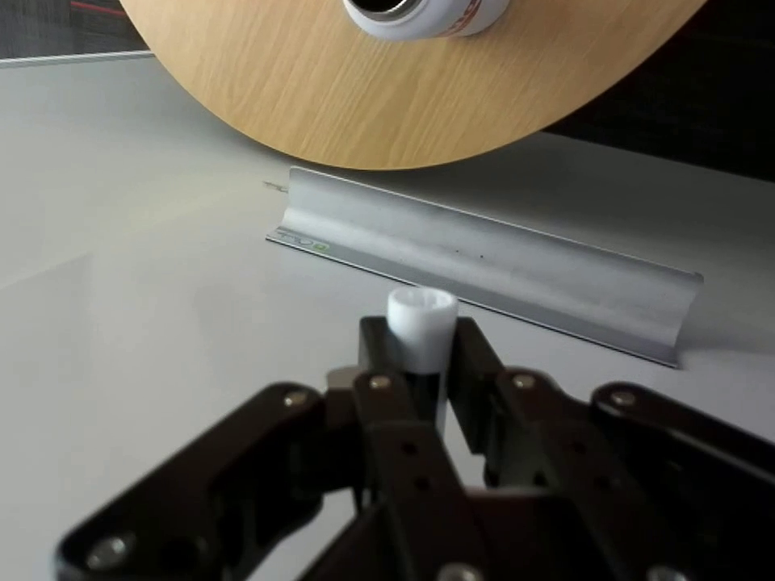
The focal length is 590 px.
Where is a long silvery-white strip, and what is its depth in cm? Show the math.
Pixel: (596, 293)
Edge pixels: (288, 201), (683, 319)
Size in pixels = √((683 − 288)² + (319 − 201)²) = 412 px
Physical size ≈ 30.5 cm
Distance from the camera = focal length × physical size ÷ size in pixels = 590 × 30.5 ÷ 412 = 43.7 cm
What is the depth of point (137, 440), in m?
0.271
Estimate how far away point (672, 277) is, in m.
0.396
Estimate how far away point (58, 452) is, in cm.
25.8
